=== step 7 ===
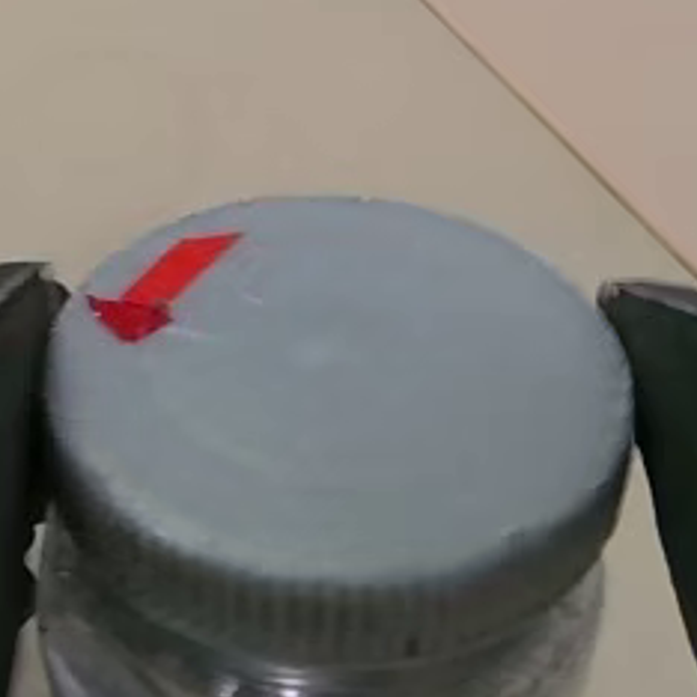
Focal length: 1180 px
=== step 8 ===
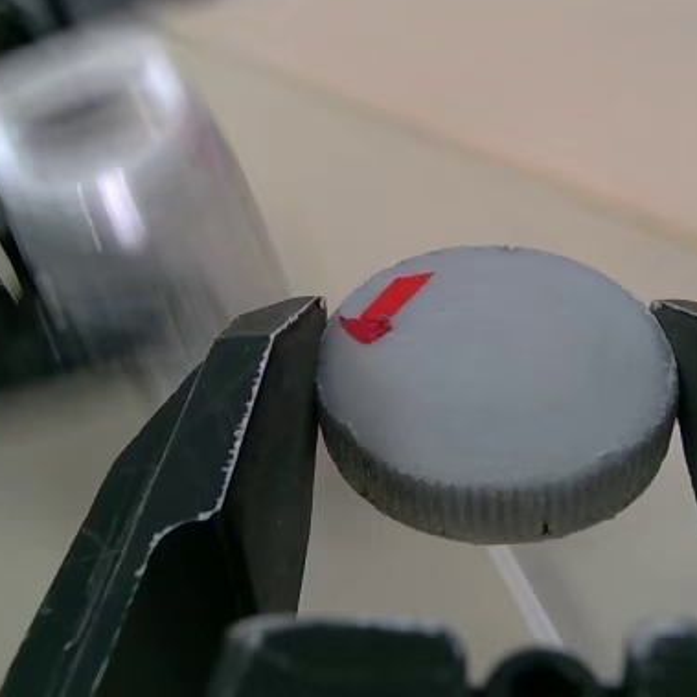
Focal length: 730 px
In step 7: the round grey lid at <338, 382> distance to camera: 4 inches.
